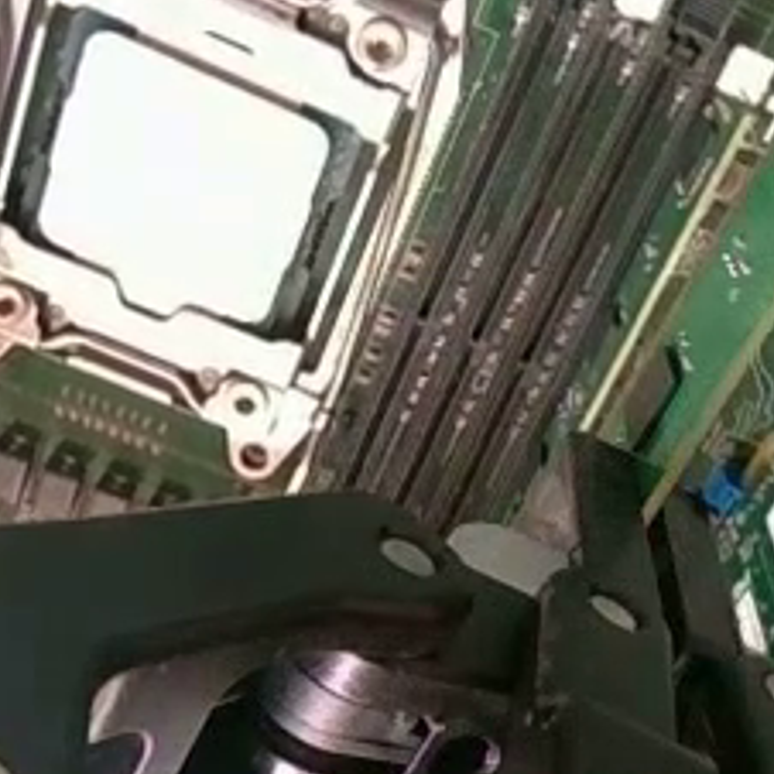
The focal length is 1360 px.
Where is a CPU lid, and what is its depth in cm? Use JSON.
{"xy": [193, 169], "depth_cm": 23.1}
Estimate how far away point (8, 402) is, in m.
0.261
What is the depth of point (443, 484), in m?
0.266
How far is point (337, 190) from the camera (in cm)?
23.4
